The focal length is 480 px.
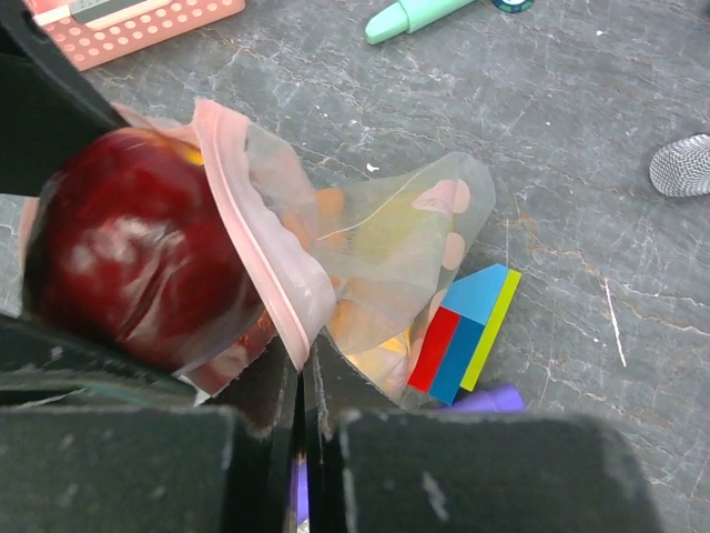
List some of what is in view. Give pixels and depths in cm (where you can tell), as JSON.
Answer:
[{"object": "zip-top bag", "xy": [395, 250]}, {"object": "zipper", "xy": [237, 224], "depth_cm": 11.3}]

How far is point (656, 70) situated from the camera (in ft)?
1.423

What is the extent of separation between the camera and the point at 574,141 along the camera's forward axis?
423 mm

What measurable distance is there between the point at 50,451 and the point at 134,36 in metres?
0.480

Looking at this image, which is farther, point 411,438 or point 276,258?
point 276,258

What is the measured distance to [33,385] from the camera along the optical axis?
0.096m

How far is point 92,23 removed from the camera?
37.7cm

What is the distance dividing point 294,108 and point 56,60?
1.023 feet

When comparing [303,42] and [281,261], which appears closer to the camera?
[281,261]

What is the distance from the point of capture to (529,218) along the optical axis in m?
0.412

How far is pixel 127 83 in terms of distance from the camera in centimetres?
43.7

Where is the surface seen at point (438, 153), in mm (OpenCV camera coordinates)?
(71, -97, 422)

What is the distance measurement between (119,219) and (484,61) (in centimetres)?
40.4

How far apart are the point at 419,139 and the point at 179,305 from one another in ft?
1.127

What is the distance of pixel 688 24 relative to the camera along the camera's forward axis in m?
0.441

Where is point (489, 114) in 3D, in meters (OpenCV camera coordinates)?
(0.115, -0.131, 0.428)

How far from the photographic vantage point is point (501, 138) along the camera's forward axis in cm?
42.4

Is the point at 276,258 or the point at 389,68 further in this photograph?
the point at 389,68
